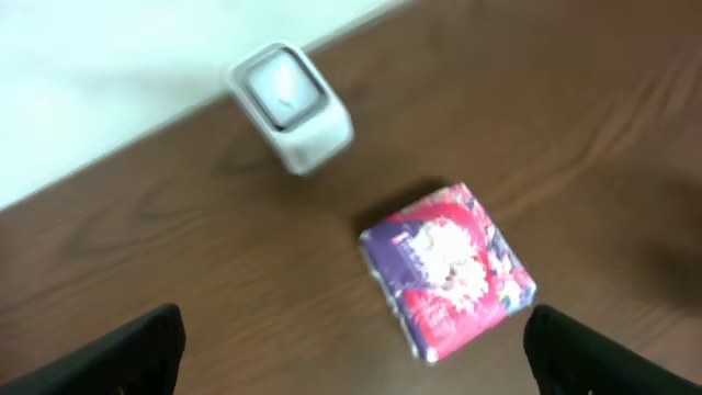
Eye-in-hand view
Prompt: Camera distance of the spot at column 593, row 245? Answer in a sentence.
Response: From the viewpoint of this photo, the spot at column 593, row 245 is 371 mm away.

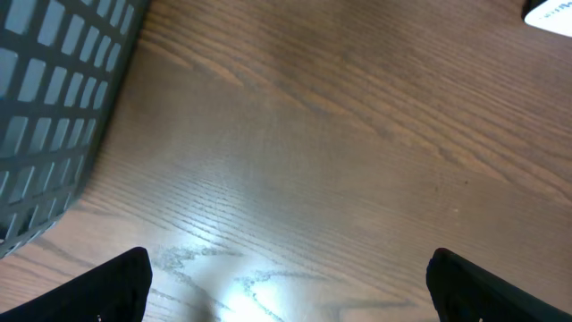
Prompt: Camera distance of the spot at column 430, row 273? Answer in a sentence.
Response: From the viewpoint of this photo, the spot at column 430, row 273 is 94 mm away.

